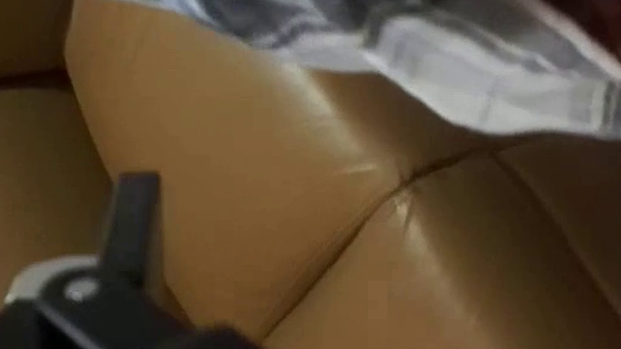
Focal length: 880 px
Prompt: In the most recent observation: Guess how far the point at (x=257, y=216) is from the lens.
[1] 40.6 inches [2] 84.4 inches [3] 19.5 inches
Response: 1

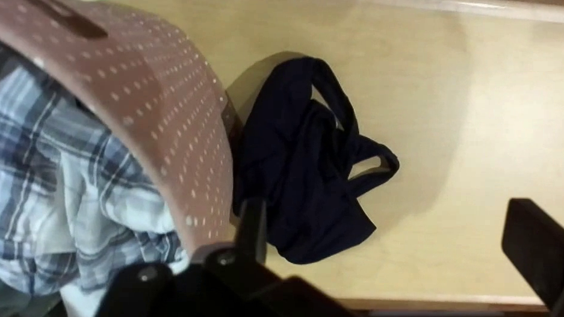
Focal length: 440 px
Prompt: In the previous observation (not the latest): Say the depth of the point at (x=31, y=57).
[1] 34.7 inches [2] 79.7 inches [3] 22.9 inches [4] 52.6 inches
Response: 4

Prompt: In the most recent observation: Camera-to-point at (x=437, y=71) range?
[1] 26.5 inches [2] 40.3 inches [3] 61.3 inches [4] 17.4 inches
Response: 1

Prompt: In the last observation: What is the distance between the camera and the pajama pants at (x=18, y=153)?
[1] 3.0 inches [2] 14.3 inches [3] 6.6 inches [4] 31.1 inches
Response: 2

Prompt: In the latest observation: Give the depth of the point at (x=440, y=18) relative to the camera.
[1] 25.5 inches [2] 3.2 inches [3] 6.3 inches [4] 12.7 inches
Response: 1

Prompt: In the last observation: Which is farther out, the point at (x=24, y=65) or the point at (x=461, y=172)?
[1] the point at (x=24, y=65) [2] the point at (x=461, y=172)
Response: 2

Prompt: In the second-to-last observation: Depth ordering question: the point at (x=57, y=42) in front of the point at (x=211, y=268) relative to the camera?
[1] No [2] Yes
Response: 1

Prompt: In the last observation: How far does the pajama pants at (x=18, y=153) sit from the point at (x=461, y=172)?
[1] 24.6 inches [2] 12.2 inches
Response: 1

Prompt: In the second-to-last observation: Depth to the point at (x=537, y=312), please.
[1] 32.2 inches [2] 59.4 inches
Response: 1

